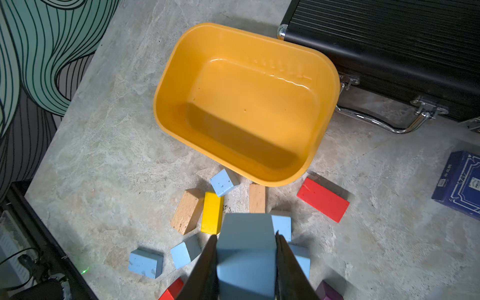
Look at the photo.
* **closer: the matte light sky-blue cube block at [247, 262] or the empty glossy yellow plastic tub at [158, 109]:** matte light sky-blue cube block
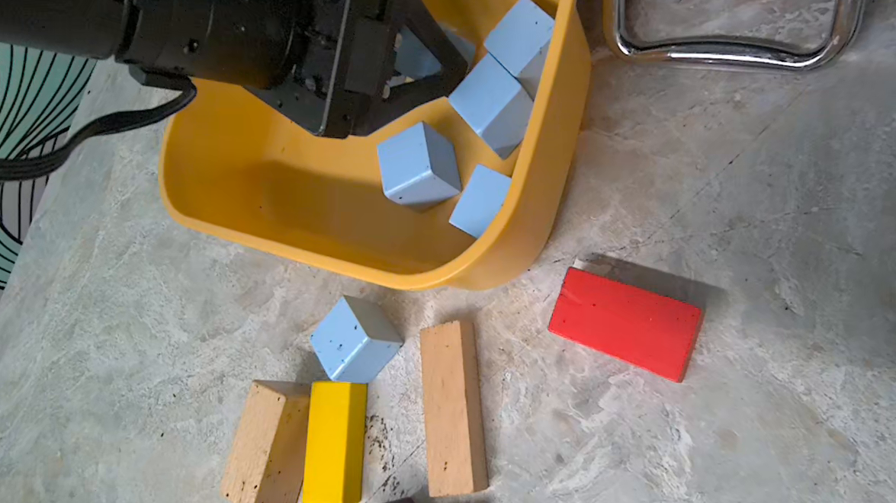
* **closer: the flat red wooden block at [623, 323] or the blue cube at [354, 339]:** flat red wooden block
